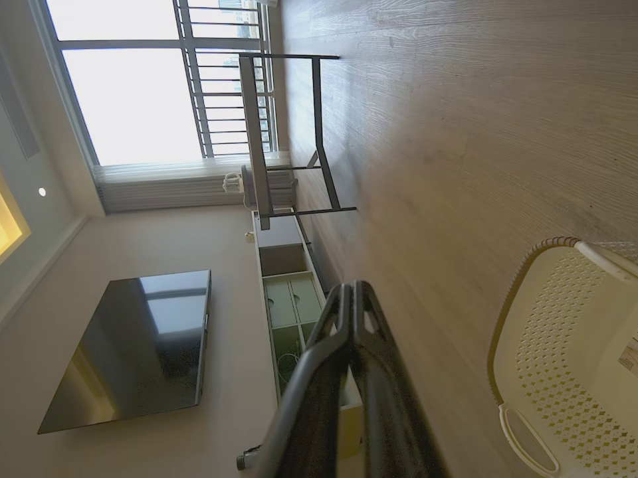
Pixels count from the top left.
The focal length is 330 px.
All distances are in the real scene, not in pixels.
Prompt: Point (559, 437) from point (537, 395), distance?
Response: 5.8 centimetres.

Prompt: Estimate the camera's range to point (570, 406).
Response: 43.0 centimetres.

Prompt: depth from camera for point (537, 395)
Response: 43.3 centimetres.

